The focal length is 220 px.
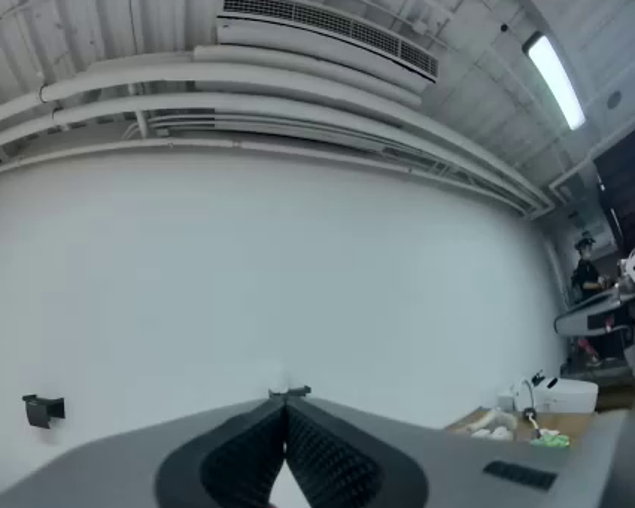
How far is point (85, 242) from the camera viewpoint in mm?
763

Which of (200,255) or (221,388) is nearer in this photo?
(221,388)

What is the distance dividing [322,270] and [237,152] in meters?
0.903

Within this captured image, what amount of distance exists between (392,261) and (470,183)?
142.6 cm

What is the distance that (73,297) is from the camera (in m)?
0.643

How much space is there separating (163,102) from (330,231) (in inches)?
44.41

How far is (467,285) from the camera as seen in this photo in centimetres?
156.8

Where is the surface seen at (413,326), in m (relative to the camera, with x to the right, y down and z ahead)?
(0.558, 0.399, 1.216)

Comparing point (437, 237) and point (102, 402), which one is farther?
point (437, 237)

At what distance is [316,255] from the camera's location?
117.9 cm

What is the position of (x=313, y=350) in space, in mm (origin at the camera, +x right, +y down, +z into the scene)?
(-9, 435, 954)

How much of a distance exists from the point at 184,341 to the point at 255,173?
100.3 centimetres

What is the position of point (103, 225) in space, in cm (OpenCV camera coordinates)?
(-104.6, -18.7, 83.2)

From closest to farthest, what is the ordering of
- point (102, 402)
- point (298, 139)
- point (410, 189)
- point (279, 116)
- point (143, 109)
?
point (102, 402)
point (143, 109)
point (279, 116)
point (298, 139)
point (410, 189)

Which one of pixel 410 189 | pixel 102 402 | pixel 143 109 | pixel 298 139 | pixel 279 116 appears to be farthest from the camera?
pixel 410 189

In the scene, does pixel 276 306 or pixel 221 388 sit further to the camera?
pixel 276 306

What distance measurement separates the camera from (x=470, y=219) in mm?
1979

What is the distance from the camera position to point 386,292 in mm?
1245

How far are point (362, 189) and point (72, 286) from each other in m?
1.756

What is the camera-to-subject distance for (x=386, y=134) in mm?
1404

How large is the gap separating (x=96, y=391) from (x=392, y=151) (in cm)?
234.8

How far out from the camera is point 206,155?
4.030 ft

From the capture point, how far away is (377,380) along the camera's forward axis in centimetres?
100.2
